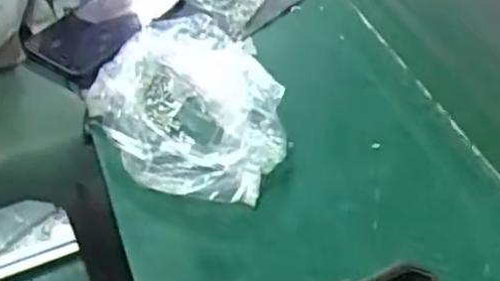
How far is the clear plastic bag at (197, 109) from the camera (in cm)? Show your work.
Edge pixels: (84, 94), (283, 94)
Real size ≈ 16.7 cm
Apparent size = 283 - 84 = 199 px
Focal length ≈ 620 px
Depth = focal length × real size / apparent size = 620 × 16.7 / 199 = 52.0 cm
